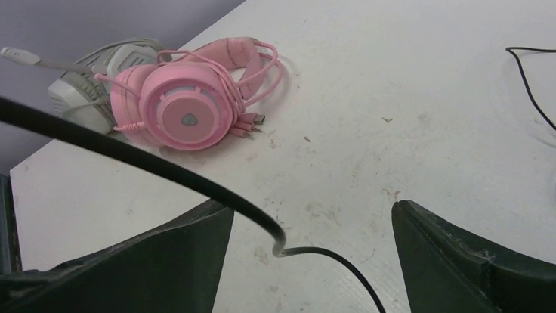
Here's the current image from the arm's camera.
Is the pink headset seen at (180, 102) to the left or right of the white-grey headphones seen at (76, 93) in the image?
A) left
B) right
B
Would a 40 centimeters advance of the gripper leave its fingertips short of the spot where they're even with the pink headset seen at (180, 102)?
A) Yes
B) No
B
